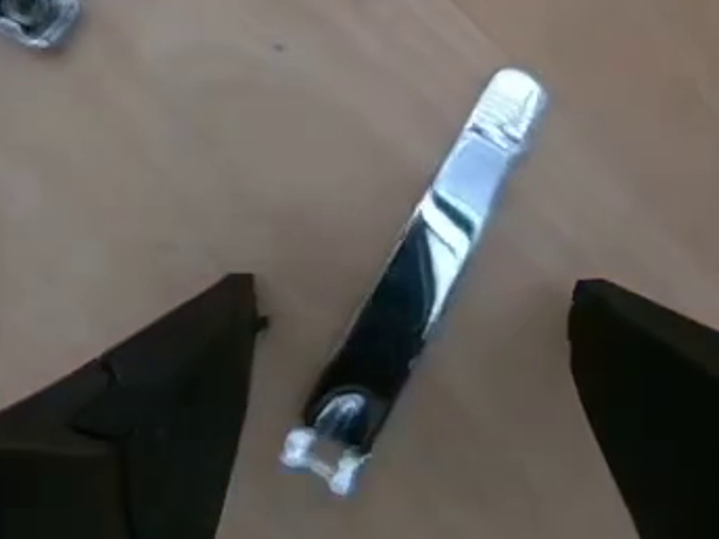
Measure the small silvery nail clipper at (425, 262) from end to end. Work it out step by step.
Actual size ≈ 7.5 cm
Opposite edges: (314, 472), (526, 74)
Size in the image = √((526 - 314)² + (472 - 74)²) = 451 px
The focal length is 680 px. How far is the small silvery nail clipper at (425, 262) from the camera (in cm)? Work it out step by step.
Depth = focal length × actual size / size in the image = 680 × 7.5 / 451 = 11.3 cm
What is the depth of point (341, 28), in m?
0.12
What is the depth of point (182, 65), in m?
0.12
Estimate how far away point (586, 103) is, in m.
0.12
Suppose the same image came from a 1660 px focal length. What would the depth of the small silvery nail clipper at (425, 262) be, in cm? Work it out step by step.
Depth = focal length × actual size / size in the image = 1660 × 7.5 / 451 = 27.6 cm
